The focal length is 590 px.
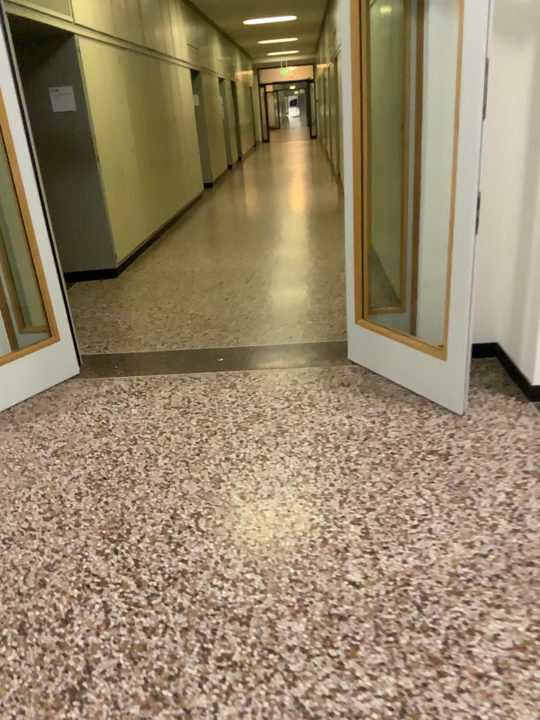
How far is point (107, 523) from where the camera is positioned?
2.38 m

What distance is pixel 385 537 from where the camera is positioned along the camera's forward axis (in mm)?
2184

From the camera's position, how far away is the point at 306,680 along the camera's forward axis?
1.66 metres

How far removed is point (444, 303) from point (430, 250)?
705 mm

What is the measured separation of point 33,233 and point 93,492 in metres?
1.75

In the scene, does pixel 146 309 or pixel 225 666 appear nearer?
pixel 225 666

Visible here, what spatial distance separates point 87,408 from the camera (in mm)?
3355

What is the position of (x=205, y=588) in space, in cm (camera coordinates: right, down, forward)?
(-22, 80, 202)

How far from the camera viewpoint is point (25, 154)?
336 centimetres

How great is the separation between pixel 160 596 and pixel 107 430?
127 cm

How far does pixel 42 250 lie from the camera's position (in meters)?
3.61

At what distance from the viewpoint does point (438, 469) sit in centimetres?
255

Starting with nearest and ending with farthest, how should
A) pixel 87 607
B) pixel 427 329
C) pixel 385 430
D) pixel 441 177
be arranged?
pixel 87 607, pixel 385 430, pixel 441 177, pixel 427 329

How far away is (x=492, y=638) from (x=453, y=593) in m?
0.19

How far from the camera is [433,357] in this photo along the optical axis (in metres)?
3.01

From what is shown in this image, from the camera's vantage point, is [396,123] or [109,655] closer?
[109,655]

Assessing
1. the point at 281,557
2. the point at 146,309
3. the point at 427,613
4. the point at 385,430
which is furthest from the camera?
the point at 146,309

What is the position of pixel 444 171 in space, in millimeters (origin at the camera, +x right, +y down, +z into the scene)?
(912, -938, 3086)

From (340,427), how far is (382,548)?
34.9 inches

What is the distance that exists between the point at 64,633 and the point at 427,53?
306cm

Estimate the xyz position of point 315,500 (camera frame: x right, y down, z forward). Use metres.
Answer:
(0.19, 0.61, 2.43)

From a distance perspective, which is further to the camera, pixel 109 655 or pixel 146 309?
pixel 146 309

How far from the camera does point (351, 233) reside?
11.3 feet
